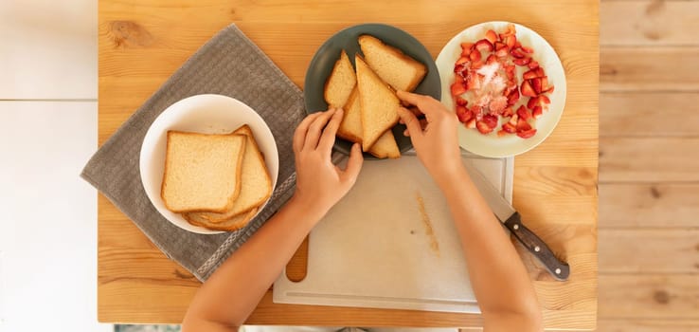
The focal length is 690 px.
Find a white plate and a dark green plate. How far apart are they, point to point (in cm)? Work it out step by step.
White plate: pixel (206, 123), depth ~ 100.8 cm
Dark green plate: pixel (353, 48), depth ~ 101.8 cm
Offset across the image ~ 24.3 cm
Depth offset = 101.8 - 100.8 = 1.0 cm
Distance = sqrt(offset across the image**2 + depth offset**2) = sqrt(24.3**2 + 1.0**2) = 24.3 cm
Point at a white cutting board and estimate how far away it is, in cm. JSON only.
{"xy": [391, 244], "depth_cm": 105.1}
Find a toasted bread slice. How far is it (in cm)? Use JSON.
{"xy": [248, 181], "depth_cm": 98.2}
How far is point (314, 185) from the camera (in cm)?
100.7
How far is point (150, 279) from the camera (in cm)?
105.0
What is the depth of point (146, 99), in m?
1.05
